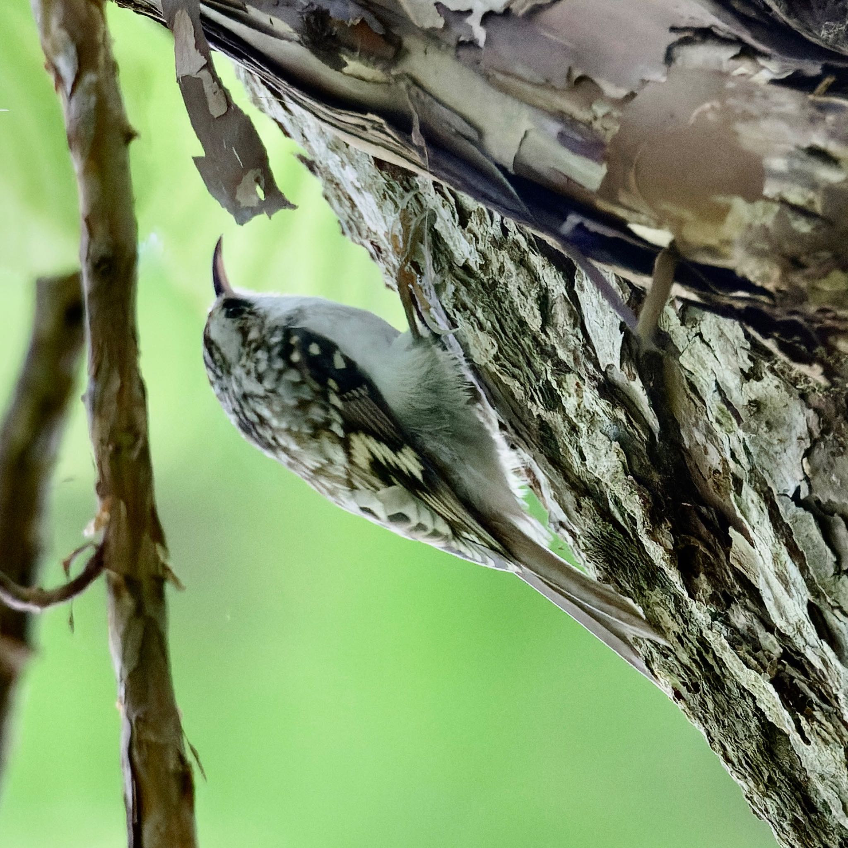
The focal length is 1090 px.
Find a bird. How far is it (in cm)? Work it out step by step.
Pixel: (390, 439)
Endpoints: (214, 287), (665, 643)
Span in the image = √((665 - 214)² + (643 - 287)²) = 575 px
Actual span ≈ 12.0 cm
Depth = focal length × actual span / span in the image = 1090 × 12.0 / 575 = 22.7 cm
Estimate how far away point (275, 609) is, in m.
0.29
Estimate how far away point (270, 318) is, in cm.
23.4
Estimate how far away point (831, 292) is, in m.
0.14
